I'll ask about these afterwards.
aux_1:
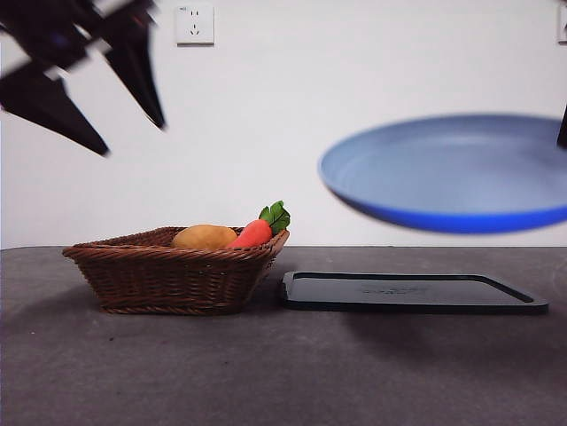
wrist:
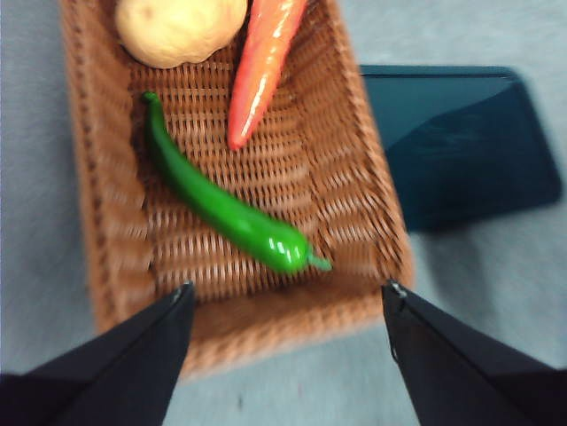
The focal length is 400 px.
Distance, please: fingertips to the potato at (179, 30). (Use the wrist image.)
21.7 centimetres

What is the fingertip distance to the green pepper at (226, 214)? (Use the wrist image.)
13.9 centimetres

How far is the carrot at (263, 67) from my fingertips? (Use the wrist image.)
21.3 centimetres

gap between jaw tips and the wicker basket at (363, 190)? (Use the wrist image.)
17.4 centimetres

